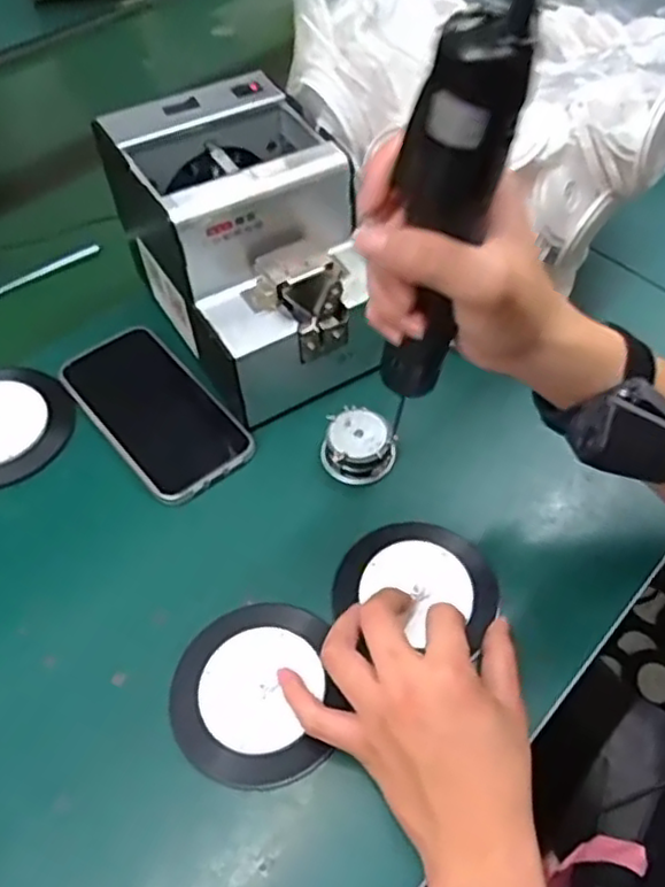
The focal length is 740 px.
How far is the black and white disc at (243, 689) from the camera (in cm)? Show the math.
Edge pixels: (257, 602), (257, 790)
Actual span across the view ≈ 10.5 cm
Span in the image = 790 − 602 = 188 px
Distance from the camera = focal length × actual span / span in the image = 740 × 10.5 / 188 = 41.3 cm
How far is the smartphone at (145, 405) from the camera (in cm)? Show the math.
Edge pixels: (99, 344), (215, 481)
Actual span across the view ≈ 12.6 cm
Span in the image = √((215 − 99)² + (481 − 344)²) = 180 px
Distance from the camera = focal length × actual span / span in the image = 740 × 12.6 / 180 = 51.8 cm
